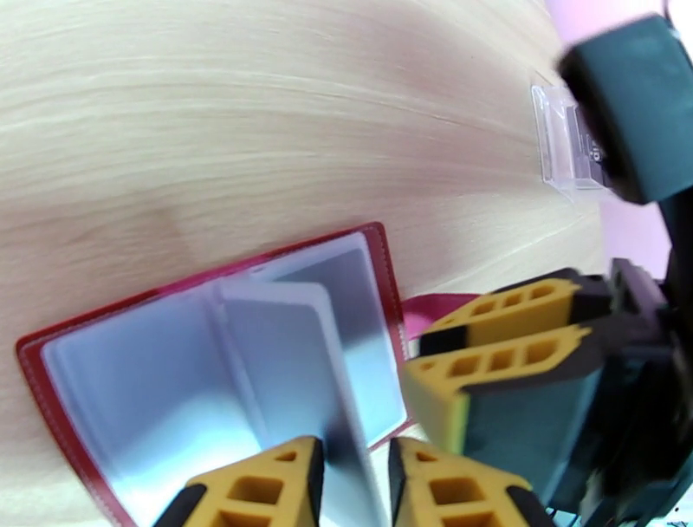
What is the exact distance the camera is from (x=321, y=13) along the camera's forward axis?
0.147 metres

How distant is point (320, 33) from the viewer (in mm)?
147

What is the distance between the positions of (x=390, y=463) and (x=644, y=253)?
609 millimetres

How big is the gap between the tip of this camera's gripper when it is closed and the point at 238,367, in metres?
0.051

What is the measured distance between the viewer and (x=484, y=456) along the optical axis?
0.287 ft

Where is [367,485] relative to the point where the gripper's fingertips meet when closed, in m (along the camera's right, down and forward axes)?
(0.002, 0.007, -0.008)

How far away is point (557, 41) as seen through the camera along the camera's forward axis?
0.408 metres

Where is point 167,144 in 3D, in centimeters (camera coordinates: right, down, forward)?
(-6.4, -4.4, 11.0)

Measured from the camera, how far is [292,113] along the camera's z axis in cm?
14.0

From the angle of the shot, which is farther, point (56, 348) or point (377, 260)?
point (377, 260)

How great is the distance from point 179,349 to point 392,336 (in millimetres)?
94

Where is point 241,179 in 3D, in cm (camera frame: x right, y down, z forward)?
(-4.0, -3.4, 12.8)

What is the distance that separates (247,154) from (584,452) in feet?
0.504

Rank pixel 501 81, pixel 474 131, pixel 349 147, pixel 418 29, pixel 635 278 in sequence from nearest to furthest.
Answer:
pixel 635 278
pixel 349 147
pixel 418 29
pixel 474 131
pixel 501 81

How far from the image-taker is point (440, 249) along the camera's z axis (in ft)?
0.643

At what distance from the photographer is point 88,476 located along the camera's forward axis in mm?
85

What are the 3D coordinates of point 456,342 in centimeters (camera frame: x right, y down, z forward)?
(4.0, 2.7, 13.0)

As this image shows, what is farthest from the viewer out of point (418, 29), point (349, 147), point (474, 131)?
point (474, 131)

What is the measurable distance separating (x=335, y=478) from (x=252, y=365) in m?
0.044

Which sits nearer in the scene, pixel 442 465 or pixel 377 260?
pixel 442 465

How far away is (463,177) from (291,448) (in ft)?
0.607

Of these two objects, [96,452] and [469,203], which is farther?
[469,203]

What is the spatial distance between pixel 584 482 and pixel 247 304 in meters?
0.121

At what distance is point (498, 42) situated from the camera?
261 millimetres

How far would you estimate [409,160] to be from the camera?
18.1 cm

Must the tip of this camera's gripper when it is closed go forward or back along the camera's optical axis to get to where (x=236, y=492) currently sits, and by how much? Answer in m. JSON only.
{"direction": "back", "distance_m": 0.026}

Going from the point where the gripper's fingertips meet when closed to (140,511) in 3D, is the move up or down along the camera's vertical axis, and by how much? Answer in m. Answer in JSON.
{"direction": "down", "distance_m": 0.044}
